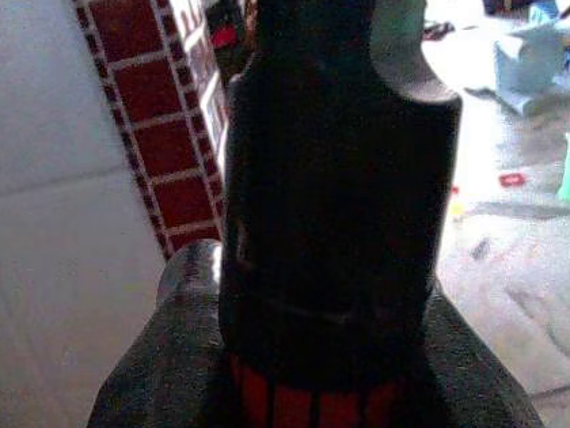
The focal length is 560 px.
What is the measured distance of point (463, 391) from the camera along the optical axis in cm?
5.9

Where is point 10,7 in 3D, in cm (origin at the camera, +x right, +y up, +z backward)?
(-19.5, 14.6, -38.8)

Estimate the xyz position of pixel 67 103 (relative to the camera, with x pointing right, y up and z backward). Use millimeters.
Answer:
(-170, 85, -425)

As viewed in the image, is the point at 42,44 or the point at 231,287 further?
the point at 42,44

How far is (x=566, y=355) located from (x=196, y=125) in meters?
1.004

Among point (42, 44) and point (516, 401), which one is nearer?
point (516, 401)

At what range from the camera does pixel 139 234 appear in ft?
1.592

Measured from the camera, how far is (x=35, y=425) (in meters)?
0.607

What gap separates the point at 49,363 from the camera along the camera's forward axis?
0.562 metres

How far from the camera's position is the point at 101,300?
520 mm

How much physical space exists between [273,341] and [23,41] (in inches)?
16.35

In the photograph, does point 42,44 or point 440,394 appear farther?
point 42,44

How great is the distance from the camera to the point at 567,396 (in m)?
1.046

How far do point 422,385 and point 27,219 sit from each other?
48.4cm

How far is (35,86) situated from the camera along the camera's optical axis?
417mm

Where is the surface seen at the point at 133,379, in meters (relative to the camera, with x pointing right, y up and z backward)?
(-0.017, -0.018, -0.060)

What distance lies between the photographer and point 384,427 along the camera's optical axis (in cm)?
6.2

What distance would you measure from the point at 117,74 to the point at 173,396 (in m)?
0.399

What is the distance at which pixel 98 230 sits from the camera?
1.587 ft
